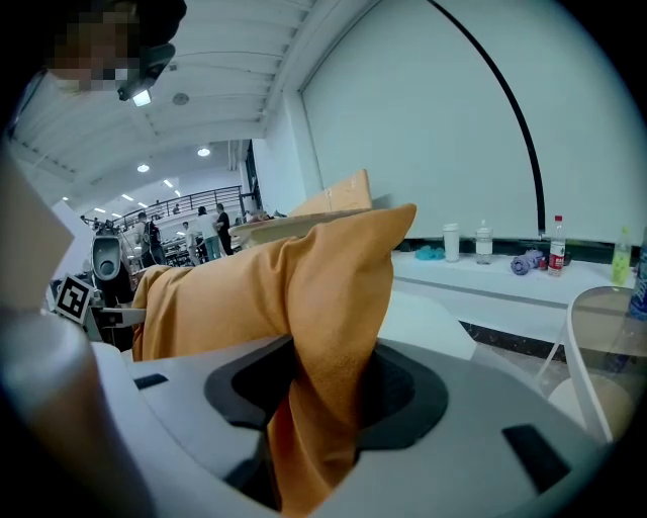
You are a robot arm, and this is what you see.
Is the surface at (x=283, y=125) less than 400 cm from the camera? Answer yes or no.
yes

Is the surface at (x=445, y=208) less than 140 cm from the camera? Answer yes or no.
yes

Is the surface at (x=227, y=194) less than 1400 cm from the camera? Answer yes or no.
yes

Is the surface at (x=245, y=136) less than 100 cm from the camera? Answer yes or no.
no

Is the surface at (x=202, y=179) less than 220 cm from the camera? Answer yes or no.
no

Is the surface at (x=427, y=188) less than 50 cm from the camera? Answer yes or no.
no

